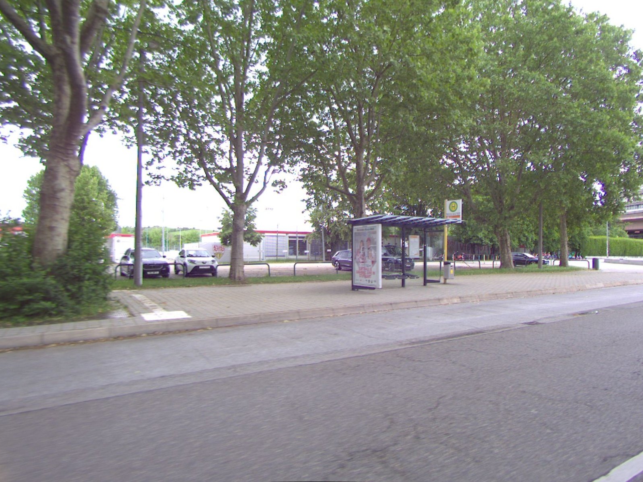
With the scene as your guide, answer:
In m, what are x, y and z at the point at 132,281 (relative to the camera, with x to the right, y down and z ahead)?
(-7.49, 1.55, 15.54)

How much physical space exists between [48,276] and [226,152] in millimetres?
13622

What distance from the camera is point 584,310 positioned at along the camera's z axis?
10.5 m

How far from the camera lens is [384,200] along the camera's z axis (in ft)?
152

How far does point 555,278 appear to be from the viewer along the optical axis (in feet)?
61.5

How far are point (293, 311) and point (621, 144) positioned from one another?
2436 cm

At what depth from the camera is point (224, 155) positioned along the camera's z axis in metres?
23.3

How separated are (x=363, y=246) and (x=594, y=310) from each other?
6.66 m

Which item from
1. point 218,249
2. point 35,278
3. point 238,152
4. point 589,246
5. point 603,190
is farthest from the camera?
point 589,246

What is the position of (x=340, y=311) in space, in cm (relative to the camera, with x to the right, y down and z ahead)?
(47, 170, 996)

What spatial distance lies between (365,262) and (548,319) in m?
5.56

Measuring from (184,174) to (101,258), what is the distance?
14.8m

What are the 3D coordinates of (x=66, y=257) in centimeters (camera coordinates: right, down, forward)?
(-536, 33, 826)

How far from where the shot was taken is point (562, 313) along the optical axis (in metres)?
10.1

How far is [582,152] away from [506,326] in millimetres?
24377

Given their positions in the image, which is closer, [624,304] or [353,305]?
[353,305]

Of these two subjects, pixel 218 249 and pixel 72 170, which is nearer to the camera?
pixel 72 170

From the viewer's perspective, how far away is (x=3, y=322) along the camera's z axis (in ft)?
24.1

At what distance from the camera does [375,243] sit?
41.9ft

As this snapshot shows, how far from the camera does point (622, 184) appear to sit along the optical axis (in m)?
31.3

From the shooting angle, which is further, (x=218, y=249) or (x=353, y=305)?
(x=218, y=249)

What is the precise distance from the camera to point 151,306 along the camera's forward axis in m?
9.04

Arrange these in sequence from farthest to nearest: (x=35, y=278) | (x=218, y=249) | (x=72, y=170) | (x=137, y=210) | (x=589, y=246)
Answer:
(x=589, y=246) → (x=218, y=249) → (x=137, y=210) → (x=72, y=170) → (x=35, y=278)
